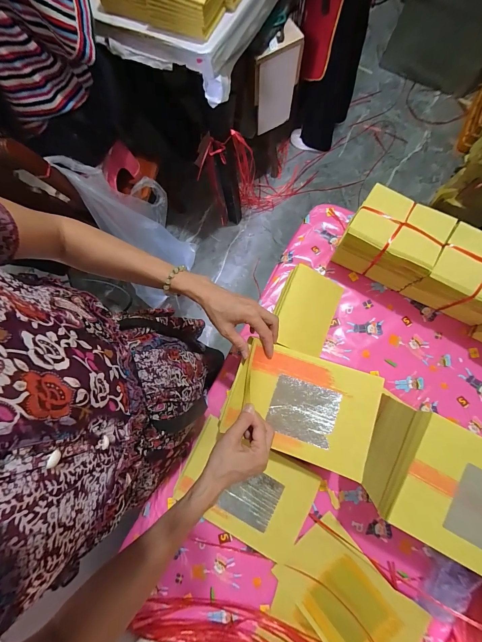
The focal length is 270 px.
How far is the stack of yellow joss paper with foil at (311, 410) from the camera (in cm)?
43.1
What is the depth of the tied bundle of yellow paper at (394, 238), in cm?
56.6
